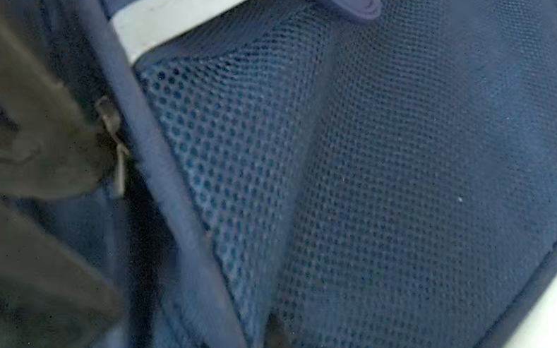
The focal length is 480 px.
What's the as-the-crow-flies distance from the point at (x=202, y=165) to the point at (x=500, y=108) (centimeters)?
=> 11.8 cm.
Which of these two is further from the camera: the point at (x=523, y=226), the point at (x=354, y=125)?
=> The point at (x=523, y=226).
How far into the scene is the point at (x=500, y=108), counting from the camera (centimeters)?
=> 16.2 cm.
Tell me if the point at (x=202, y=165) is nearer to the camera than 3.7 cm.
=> No.
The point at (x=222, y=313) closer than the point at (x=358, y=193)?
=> Yes.
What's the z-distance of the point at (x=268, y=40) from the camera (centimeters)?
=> 10.1 cm.
